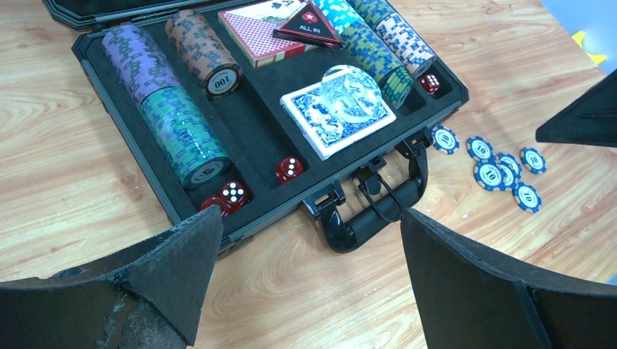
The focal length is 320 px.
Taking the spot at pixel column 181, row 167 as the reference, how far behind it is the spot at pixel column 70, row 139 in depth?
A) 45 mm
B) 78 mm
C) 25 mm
A
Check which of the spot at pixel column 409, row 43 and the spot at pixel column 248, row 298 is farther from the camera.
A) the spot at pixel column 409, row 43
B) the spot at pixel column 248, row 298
A
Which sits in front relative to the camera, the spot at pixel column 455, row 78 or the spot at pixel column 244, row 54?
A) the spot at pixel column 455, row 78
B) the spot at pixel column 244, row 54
B
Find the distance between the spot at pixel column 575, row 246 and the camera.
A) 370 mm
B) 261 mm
A
